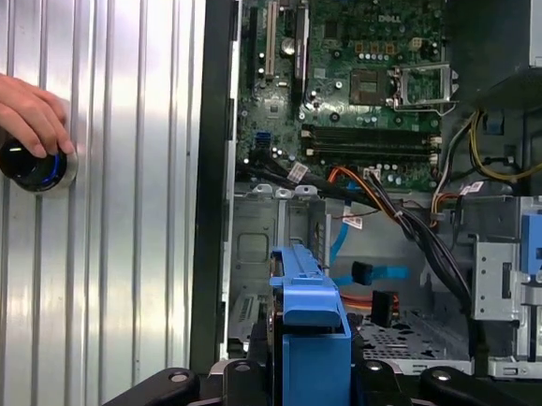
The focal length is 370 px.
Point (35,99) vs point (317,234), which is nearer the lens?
point (317,234)

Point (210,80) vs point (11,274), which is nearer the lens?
point (210,80)

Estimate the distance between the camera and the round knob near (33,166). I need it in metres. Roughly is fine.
0.39 meters

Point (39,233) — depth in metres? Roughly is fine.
0.45 meters

